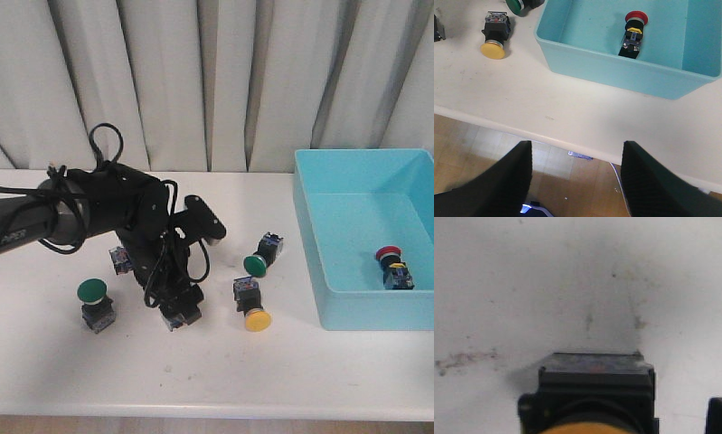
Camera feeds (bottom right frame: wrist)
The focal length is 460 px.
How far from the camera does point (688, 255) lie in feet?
0.54

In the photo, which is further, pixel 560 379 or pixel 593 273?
pixel 593 273

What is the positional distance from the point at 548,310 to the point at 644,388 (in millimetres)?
56

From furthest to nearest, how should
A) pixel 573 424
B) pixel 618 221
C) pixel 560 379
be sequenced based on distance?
pixel 618 221, pixel 560 379, pixel 573 424

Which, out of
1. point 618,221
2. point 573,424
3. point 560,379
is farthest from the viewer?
point 618,221

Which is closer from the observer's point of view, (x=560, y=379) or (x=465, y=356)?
(x=560, y=379)

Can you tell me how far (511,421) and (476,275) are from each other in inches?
2.22

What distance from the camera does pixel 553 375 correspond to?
0.14 metres

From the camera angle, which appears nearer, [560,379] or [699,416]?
[560,379]

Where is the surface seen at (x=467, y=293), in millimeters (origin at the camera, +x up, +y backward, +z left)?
(12, -172, 41)

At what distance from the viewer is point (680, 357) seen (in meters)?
0.17

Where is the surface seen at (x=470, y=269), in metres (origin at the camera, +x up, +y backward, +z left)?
(0.020, -0.170, 0.040)

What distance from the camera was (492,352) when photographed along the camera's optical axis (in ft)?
0.58

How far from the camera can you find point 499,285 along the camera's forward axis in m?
0.17

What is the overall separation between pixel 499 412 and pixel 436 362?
30 millimetres

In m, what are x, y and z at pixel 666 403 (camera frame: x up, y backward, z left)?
(-0.029, -0.178, -0.033)

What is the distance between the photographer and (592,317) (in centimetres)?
17.2

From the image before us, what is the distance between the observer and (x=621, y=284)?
168mm

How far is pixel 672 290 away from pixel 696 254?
0.01 meters

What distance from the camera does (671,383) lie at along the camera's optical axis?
0.577ft

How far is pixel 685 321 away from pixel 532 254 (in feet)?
0.20

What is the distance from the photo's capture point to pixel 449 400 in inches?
7.07
